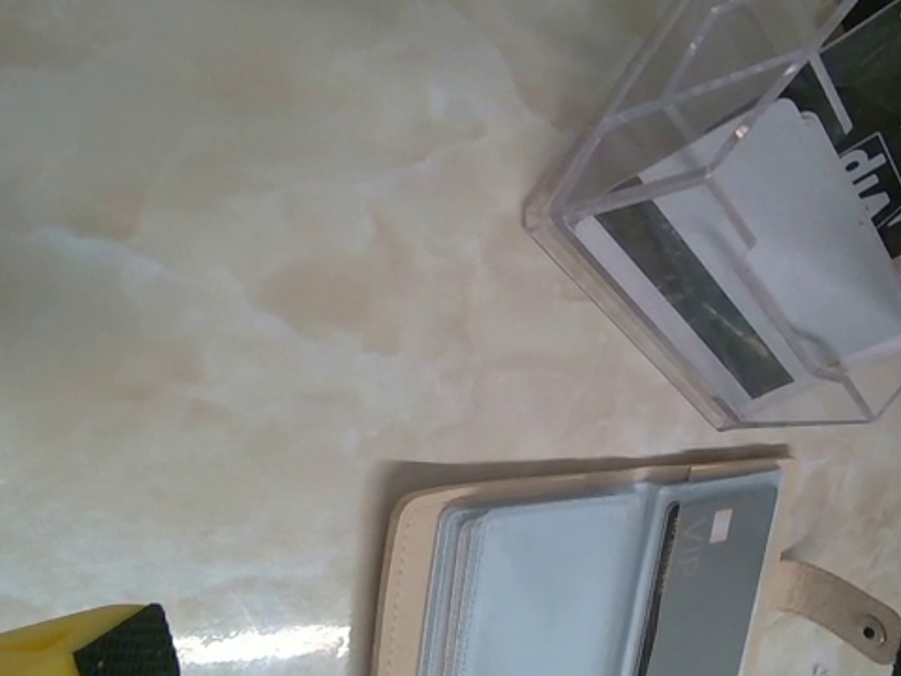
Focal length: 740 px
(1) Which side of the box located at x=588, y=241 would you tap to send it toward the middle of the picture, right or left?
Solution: Right.
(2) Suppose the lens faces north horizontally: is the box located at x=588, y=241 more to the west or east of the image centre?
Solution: East.
